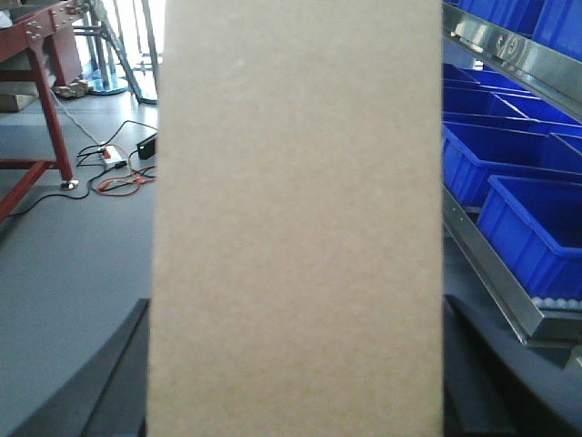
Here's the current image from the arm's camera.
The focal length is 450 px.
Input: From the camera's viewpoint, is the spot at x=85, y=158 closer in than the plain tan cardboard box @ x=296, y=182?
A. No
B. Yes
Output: A
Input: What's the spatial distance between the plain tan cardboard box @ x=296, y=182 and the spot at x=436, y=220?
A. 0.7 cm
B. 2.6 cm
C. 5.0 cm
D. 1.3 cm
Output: B
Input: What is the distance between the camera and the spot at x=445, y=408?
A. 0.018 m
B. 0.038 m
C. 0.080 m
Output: C
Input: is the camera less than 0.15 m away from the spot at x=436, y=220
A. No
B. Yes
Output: B
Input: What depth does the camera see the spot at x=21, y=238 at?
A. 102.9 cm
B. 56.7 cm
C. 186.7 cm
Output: C
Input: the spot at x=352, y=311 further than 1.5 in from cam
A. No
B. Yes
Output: B
